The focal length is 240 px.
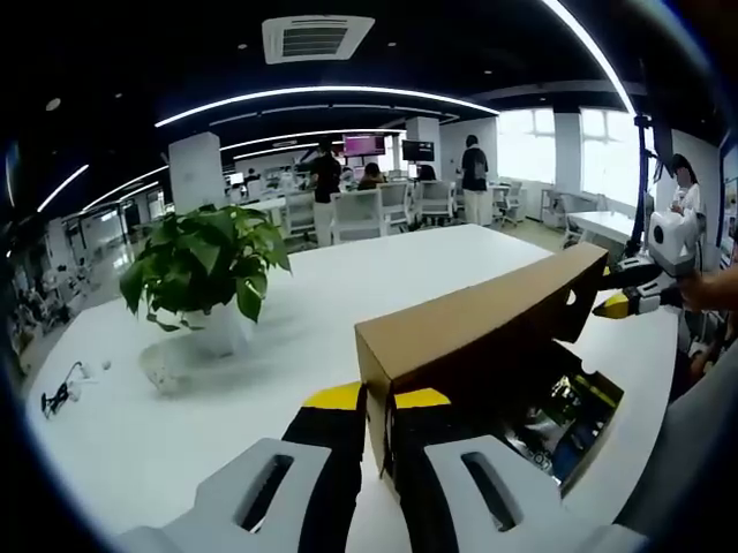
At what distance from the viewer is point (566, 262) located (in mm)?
175

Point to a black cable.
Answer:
[58,398]

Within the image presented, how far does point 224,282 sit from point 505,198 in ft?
16.177

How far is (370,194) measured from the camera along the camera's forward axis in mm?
2134

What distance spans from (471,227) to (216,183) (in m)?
5.220

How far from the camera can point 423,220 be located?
138.35 inches

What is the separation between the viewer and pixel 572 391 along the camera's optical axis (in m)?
0.214

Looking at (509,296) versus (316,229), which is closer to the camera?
(509,296)

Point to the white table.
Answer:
(138, 438)

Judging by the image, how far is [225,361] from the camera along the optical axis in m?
0.408

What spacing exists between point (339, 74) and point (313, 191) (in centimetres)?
242.4

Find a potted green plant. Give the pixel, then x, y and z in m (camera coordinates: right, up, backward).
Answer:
(208, 265), at (-0.227, 0.013, -0.270)

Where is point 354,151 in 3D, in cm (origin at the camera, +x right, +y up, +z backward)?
(-32.6, 173.4, -310.8)

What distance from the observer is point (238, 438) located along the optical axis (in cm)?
25.6

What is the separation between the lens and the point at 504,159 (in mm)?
4802

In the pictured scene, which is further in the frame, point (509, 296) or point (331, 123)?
point (331, 123)

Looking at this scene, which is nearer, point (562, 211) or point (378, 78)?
point (378, 78)

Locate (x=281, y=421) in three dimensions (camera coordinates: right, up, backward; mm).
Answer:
(-143, -218, -297)

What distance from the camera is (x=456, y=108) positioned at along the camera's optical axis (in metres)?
5.005

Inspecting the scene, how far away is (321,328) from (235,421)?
0.273 m
